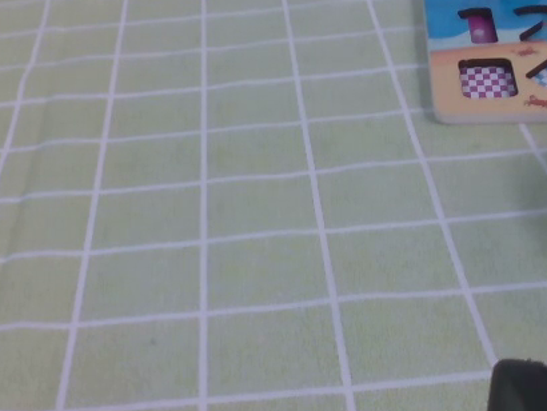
The spot at (518, 44) lies at roughly 0.445 m from the camera.
The spot at (422, 131) lies at roughly 0.401 m from the camera.
The spot at (234, 320) lies at roughly 0.315 m from the camera.
The spot at (67, 184) lies at roughly 0.398 m from the camera.
